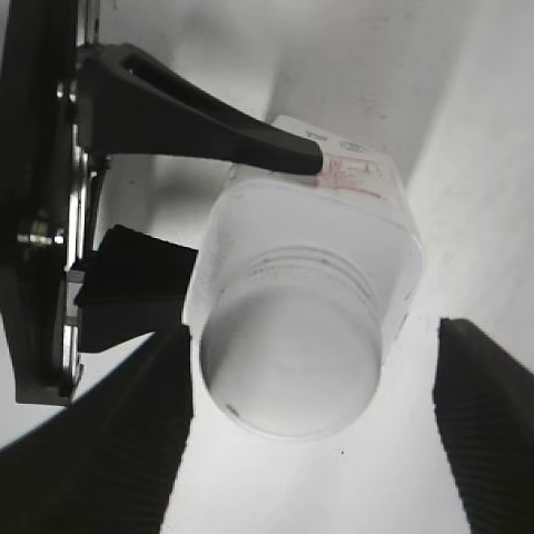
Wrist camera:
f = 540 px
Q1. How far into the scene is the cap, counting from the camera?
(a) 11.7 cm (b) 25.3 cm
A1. a

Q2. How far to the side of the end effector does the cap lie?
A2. Left: 0.5 cm

